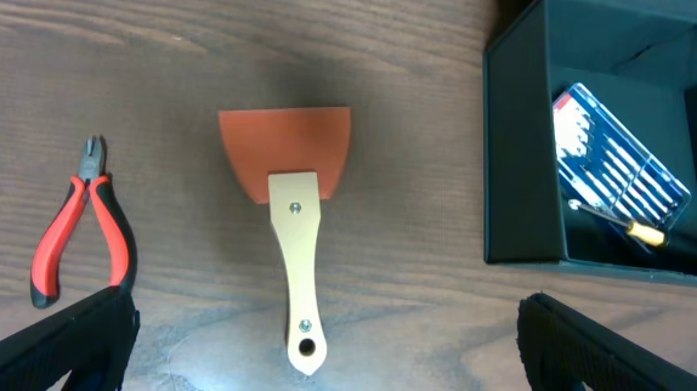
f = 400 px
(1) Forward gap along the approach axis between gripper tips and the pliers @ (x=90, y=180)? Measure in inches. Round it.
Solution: approximately 6 in
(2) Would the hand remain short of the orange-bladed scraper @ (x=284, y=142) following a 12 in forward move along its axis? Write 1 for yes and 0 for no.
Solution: 0
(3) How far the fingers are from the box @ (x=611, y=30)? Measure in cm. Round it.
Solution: approximately 32 cm
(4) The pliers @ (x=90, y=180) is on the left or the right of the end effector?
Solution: left
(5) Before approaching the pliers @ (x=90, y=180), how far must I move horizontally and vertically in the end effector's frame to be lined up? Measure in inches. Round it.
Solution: left: 6 in, down: 2 in
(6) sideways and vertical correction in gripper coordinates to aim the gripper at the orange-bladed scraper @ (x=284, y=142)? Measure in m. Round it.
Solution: left: 0.03 m, down: 0.03 m
